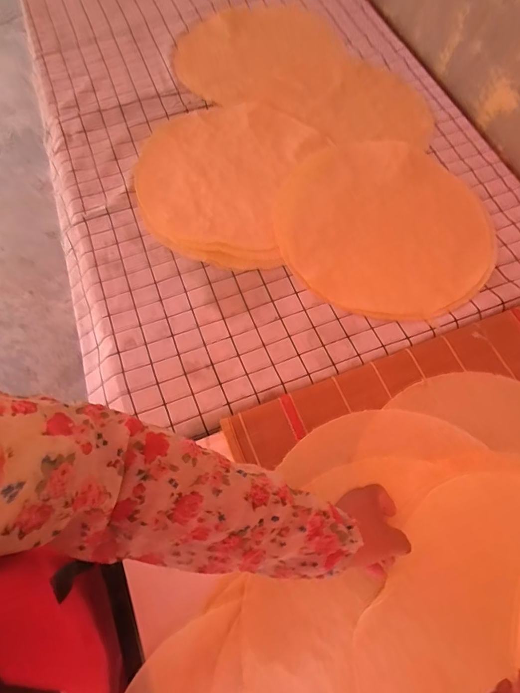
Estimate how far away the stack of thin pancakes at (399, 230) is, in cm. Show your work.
Endpoints: (274, 228), (494, 229)
Real size ≈ 37.4 cm
Size in pixels = √((494 - 274)² + (229 - 228)²) = 220 px
Focal length ≈ 390 px
Distance from the camera = focal length × real size / size in pixels = 390 × 37.4 / 220 = 66.3 cm
